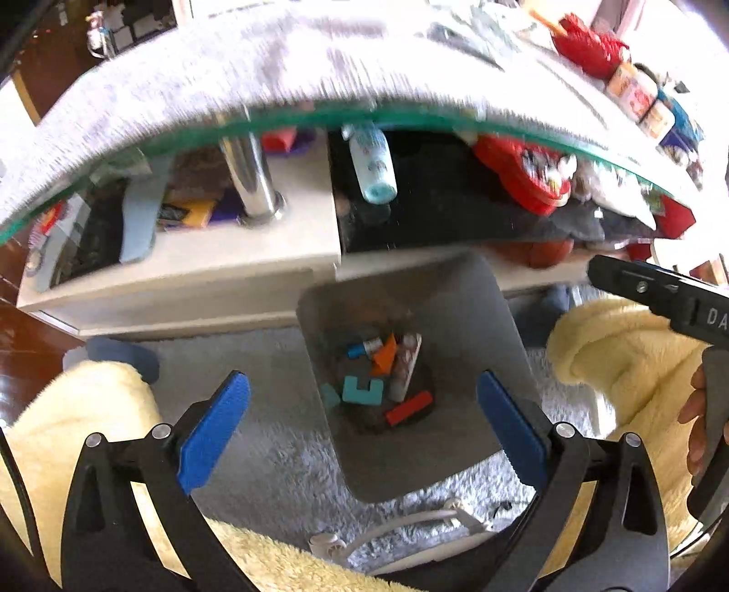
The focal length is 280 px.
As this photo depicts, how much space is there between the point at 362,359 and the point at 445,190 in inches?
9.06

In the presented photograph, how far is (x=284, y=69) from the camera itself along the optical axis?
0.120m

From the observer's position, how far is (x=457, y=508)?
32.5cm

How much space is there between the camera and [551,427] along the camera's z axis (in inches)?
2.51

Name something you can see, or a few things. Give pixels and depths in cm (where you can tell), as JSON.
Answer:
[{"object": "orange scrap", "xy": [385, 355], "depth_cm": 22.7}, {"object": "clear wrapper", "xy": [406, 364]}, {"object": "yellow fleece", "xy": [69, 424]}, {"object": "teal U-shaped block", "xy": [365, 392], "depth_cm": 21.4}, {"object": "grey bin", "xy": [460, 465], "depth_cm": 19.5}]

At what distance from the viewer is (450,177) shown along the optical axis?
1.088 feet

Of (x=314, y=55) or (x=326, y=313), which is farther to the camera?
(x=326, y=313)

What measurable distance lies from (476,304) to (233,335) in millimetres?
379

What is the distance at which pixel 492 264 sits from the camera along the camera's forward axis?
0.462 meters

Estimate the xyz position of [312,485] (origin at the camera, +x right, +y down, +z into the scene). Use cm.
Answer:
(-8.3, 30.1, 36.1)

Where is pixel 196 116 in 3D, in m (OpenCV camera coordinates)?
(-0.085, -0.089, 0.101)

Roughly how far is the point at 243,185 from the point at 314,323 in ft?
0.454

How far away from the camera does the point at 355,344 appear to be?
22.8cm

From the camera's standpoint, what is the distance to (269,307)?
367 mm

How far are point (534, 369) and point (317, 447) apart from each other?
0.424 metres

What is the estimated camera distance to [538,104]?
5.55 inches

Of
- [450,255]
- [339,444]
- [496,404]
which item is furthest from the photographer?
[450,255]

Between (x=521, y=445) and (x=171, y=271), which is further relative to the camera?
(x=171, y=271)
